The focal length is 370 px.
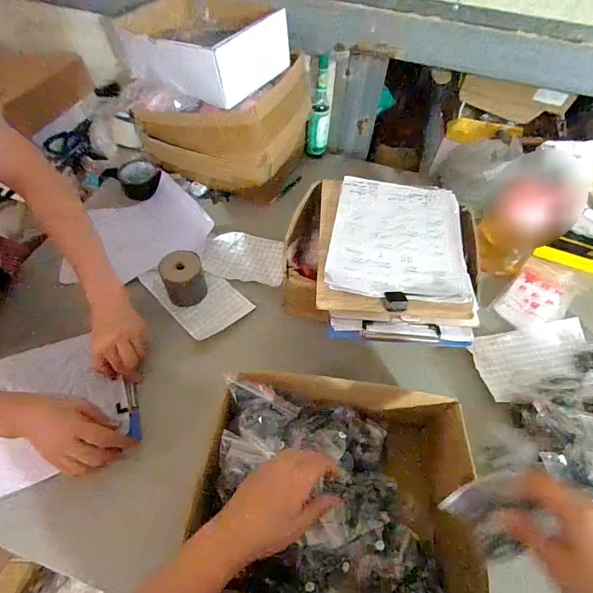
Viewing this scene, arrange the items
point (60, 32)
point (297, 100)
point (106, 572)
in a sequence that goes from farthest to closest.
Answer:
1. point (60, 32)
2. point (297, 100)
3. point (106, 572)

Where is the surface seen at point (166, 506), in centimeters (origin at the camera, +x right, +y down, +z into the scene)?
(-18.6, 30.0, 52.7)

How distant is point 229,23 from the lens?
85.0 cm

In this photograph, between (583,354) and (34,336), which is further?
(34,336)

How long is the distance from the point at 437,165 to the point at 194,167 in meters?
0.62

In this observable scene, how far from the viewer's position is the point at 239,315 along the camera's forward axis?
704 millimetres

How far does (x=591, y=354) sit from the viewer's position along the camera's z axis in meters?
0.66

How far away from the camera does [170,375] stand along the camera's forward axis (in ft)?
1.94

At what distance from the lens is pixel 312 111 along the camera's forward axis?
92.0 centimetres

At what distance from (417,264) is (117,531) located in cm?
58.0

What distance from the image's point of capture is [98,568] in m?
0.48

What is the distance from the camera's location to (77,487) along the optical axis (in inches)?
20.20

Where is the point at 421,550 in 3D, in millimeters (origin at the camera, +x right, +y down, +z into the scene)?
(158, 321, 465)

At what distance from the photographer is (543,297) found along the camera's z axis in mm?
734

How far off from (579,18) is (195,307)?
0.87 meters

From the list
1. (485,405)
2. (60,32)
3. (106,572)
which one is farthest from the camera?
(60,32)

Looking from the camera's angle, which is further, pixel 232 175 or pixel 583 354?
pixel 232 175

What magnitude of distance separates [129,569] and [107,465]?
135 millimetres

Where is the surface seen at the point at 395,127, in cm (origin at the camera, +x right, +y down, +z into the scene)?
(31.6, -54.1, 117.8)

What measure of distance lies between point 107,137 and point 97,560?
0.95 metres

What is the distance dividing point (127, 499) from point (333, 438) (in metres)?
0.30

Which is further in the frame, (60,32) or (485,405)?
(60,32)

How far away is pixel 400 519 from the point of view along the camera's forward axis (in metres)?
0.48
